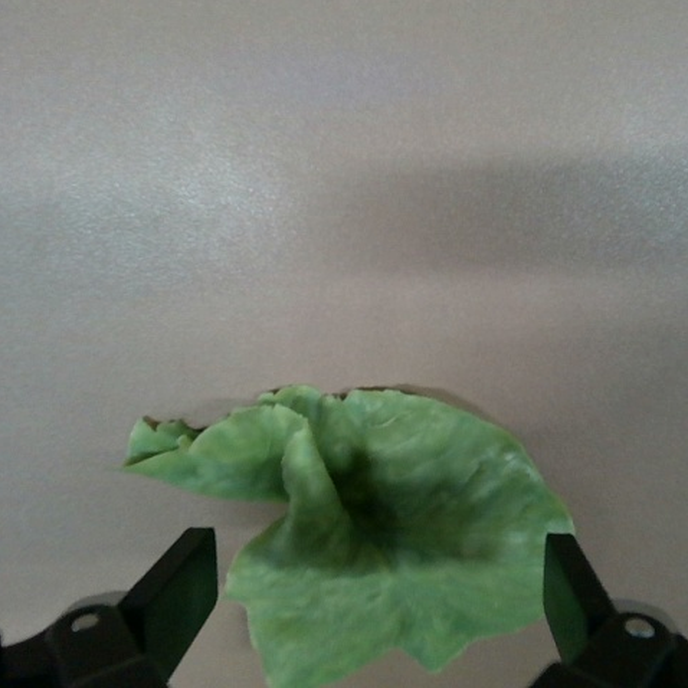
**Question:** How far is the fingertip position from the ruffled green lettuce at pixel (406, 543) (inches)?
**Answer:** 0.7

